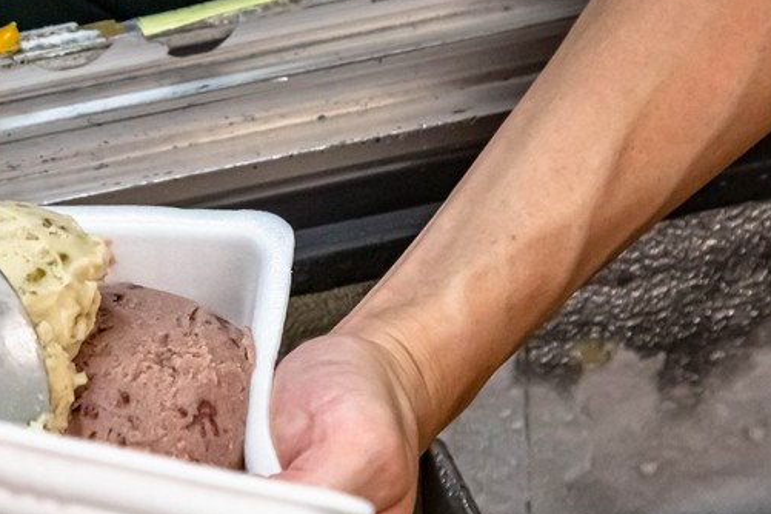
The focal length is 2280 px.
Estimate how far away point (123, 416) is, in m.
0.70
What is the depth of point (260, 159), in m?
0.79
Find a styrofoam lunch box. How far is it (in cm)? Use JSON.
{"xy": [74, 476], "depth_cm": 56.5}
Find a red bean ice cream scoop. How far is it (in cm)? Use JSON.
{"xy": [165, 377], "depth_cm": 69.9}
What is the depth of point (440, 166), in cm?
80.9
